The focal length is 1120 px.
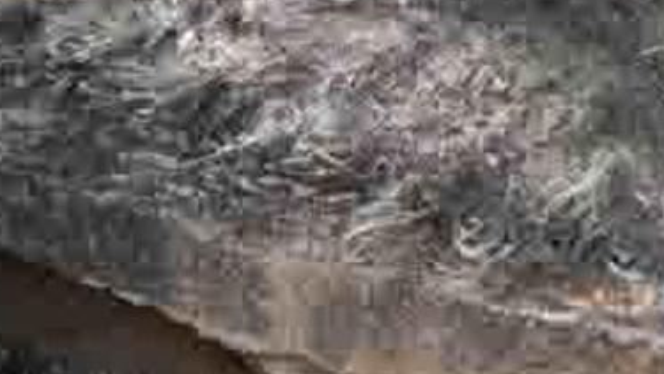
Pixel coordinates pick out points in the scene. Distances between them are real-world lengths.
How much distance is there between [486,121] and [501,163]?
135mm

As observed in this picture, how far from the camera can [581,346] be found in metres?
3.00

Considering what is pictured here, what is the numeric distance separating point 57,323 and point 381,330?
4.09 feet

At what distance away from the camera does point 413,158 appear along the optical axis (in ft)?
10.0

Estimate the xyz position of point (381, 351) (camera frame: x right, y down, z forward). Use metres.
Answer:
(0.14, 0.46, 3.13)

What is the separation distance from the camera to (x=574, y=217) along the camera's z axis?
9.82 ft

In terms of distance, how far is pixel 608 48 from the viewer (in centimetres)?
334

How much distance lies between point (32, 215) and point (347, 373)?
3.33 ft

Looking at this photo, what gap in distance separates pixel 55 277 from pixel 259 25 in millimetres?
1163

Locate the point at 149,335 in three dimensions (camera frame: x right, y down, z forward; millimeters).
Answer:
(-599, 489, 3694)

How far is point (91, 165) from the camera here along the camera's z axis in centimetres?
314

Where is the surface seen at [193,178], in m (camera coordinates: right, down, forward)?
(-0.38, -0.02, 3.09)

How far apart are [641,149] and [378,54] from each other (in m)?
0.80

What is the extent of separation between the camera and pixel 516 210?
301cm

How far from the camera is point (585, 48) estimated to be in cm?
331

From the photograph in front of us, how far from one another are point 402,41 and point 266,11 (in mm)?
406

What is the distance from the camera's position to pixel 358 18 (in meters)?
3.27

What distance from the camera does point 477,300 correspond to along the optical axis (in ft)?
9.79
